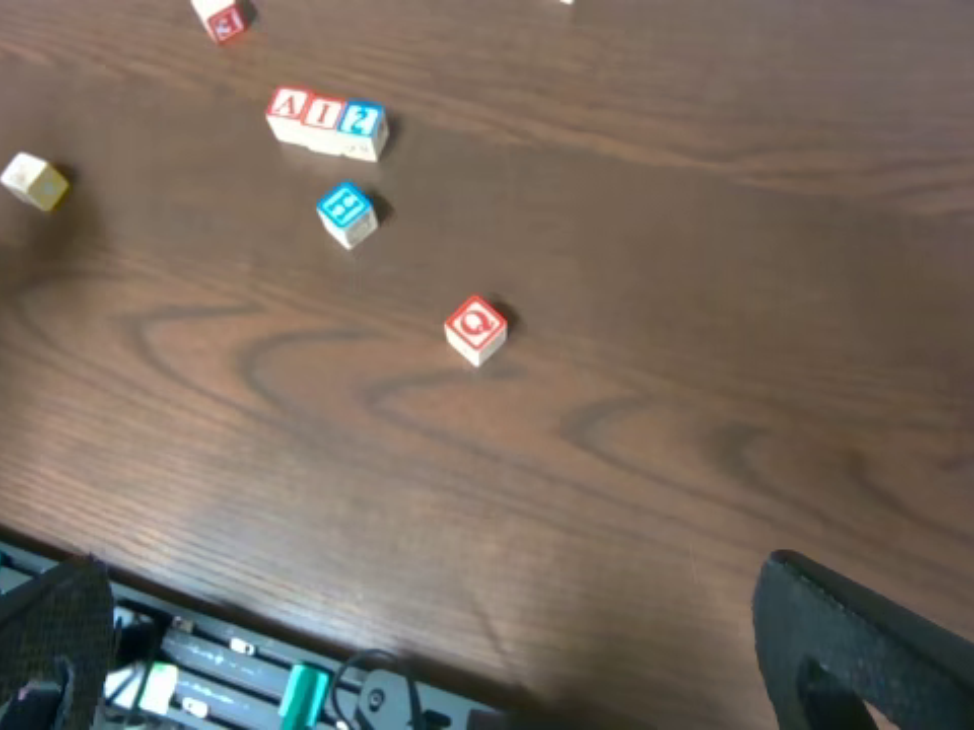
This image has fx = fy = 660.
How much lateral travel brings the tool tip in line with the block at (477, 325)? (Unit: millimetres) 33mm right
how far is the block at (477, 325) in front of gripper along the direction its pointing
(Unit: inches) 13.1in
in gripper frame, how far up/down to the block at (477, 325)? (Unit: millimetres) 87mm down
